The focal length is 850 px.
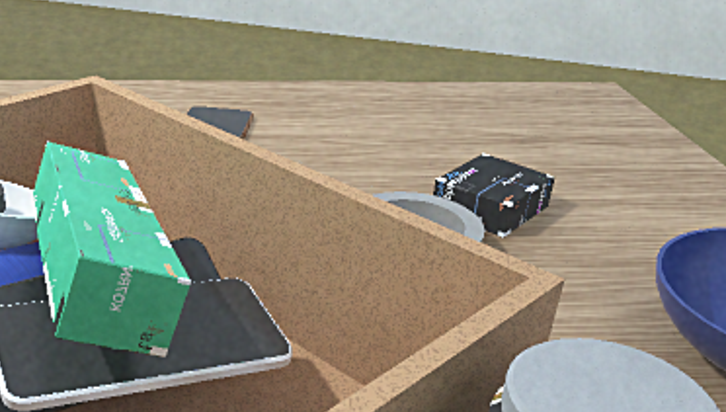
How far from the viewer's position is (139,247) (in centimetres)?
37.5

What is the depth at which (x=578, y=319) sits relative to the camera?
61.1 cm

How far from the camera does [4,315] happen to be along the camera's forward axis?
1.367ft

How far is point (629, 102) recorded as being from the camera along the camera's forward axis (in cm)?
103.0

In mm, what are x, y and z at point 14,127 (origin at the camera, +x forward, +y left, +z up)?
(565, 242, 56)

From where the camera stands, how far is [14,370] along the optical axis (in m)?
0.39

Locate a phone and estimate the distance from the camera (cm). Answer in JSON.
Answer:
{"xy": [79, 371], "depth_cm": 39.5}

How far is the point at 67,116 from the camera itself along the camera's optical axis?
597 mm

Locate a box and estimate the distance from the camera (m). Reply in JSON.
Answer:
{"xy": [104, 254], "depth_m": 0.349}

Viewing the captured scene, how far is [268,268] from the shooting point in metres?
0.54

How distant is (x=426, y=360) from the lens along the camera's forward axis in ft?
1.14
